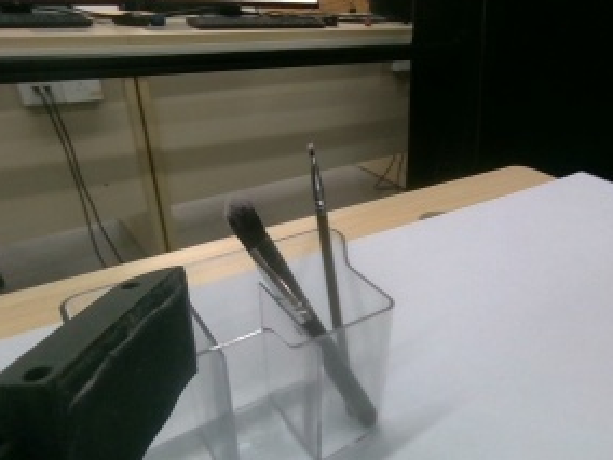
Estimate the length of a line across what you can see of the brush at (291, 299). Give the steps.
Physical size ~ 13.3 cm
Endpoints: (233, 202), (367, 424)
Size in the image = sqrt((367 - 233)**2 + (424 - 202)**2) = 259 px
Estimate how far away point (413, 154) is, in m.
1.47
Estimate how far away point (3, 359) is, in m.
0.29
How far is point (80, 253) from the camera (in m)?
1.65
